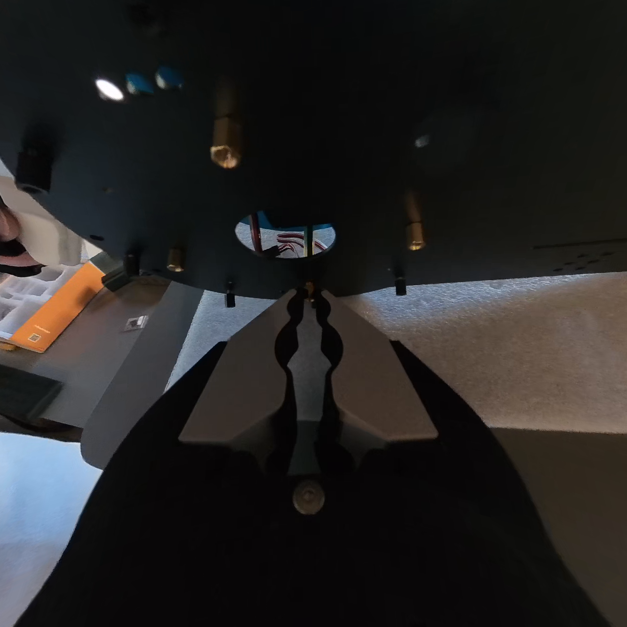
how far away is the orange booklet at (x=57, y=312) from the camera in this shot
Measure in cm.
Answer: 77.1
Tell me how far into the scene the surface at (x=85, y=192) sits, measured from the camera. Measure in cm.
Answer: 7.6
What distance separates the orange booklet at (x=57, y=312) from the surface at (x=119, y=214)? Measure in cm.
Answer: 97.0
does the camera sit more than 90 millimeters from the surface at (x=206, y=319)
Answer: Yes.
